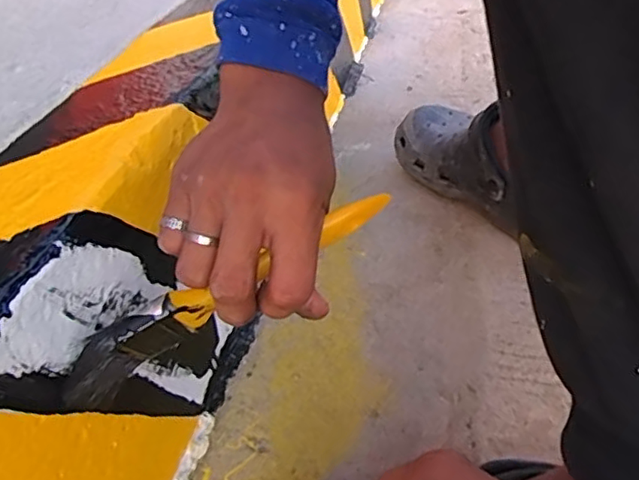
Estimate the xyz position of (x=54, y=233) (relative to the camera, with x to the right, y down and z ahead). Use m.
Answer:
(-0.136, -0.003, 0.309)

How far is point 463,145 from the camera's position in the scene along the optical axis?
23.75 inches

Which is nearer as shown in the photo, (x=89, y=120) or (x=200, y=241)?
(x=200, y=241)

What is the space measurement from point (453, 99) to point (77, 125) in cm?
58.5

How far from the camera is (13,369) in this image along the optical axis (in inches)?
10.65

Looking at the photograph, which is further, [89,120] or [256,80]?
[89,120]

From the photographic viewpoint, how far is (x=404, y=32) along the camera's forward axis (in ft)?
3.65

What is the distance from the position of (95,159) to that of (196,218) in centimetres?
11.0

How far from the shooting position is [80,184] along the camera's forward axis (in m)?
0.34

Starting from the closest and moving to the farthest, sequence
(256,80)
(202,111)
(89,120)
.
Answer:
(256,80), (89,120), (202,111)

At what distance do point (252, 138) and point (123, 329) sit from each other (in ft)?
0.38

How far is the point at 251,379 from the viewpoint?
0.49 meters

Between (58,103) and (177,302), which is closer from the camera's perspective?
(177,302)

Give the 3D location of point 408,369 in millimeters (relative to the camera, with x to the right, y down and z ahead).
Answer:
(70, 101, 473)

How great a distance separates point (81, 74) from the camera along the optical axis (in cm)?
48.4

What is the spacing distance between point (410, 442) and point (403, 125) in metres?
0.38

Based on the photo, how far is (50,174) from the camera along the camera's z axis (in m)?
0.35

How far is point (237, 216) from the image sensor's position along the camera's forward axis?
0.28 meters

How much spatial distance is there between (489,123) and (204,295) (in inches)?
14.94

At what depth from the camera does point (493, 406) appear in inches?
16.88

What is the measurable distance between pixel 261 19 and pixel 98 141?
0.444 feet

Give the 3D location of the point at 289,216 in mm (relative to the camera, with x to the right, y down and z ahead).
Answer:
(-14, -11, 282)

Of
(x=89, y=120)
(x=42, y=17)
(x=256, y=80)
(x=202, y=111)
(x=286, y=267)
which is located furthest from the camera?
(x=42, y=17)
